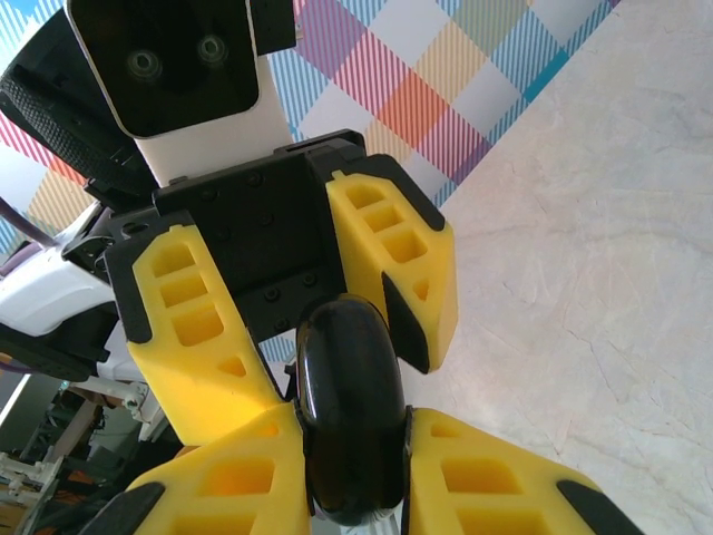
### Depth reading at pixel (x=514, y=424)?
42.1 centimetres

### Depth reading at pixel (x=21, y=511)?
256.8 centimetres

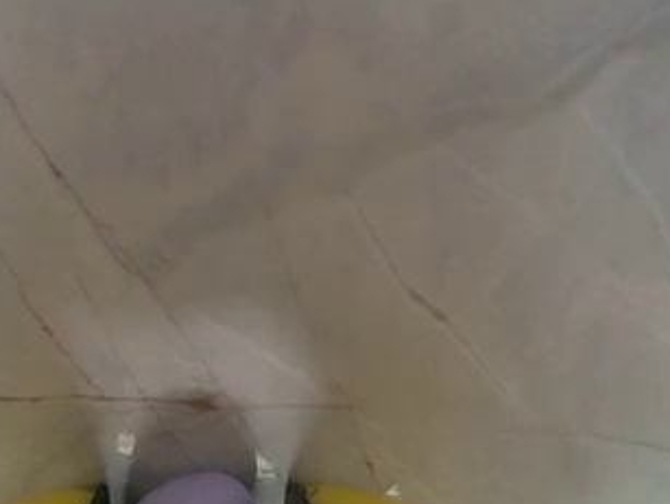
### Depth reading at pixel (x=470, y=88)?
6.7 centimetres

### Depth reading at pixel (x=559, y=289)?
8.0 centimetres

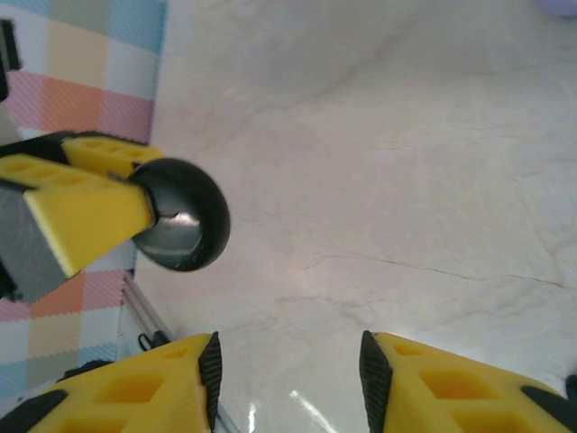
### Depth reading at pixel (x=261, y=161)?
37.4 centimetres

### Depth reading at pixel (x=215, y=50)?
45.8 centimetres

